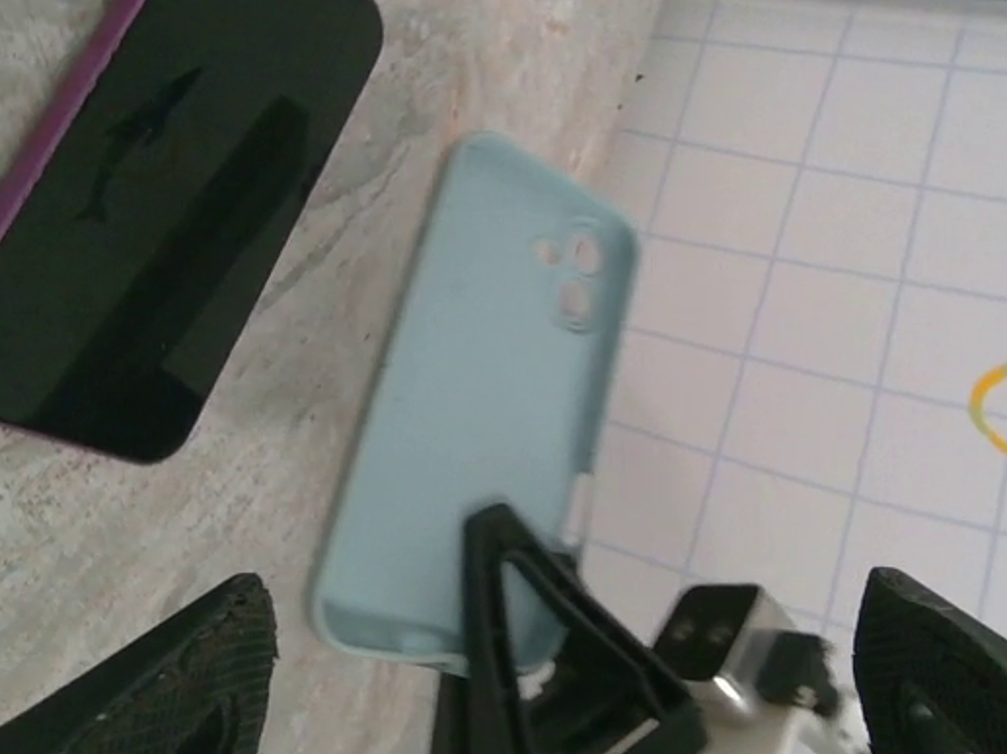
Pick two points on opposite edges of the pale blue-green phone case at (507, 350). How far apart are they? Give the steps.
Actual span: about 14.7 cm
Edge pixels: (405, 659), (565, 177)
Span in pixels = sqrt((565 - 405)^2 + (659 - 177)^2) = 508 px
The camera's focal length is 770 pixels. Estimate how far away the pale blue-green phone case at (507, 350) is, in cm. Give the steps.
Distance from the camera = focal length * actual span / span in pixels = 770 * 14.7 / 508 = 22.3 cm
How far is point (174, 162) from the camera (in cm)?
17.7
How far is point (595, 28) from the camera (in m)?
0.418
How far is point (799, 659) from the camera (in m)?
0.242
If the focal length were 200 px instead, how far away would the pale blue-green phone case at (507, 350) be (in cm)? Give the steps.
Distance from the camera = focal length * actual span / span in pixels = 200 * 14.7 / 508 = 5.8 cm
